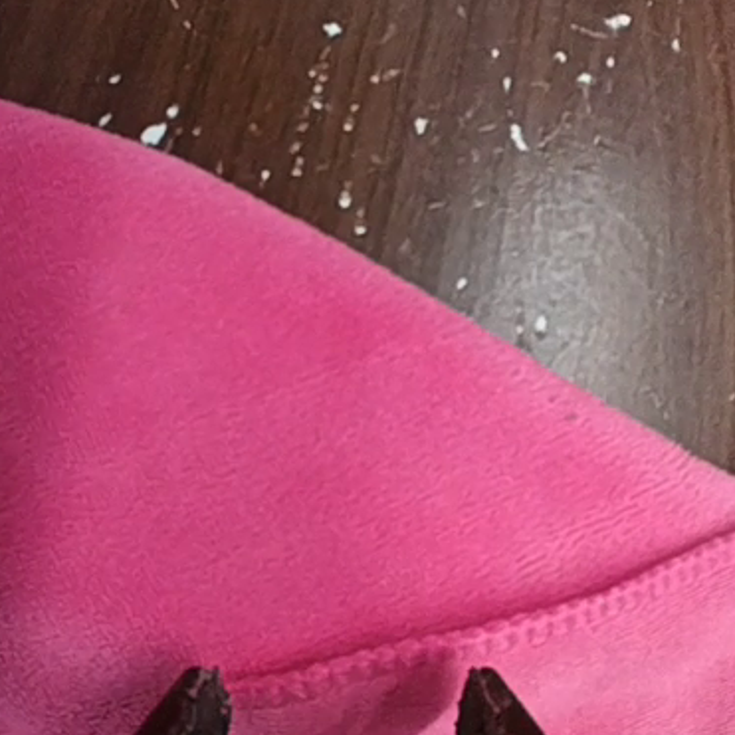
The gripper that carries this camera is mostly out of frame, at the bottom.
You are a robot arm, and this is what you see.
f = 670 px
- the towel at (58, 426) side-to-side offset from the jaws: 5 cm left
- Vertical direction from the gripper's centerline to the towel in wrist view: Up
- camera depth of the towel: 10 cm
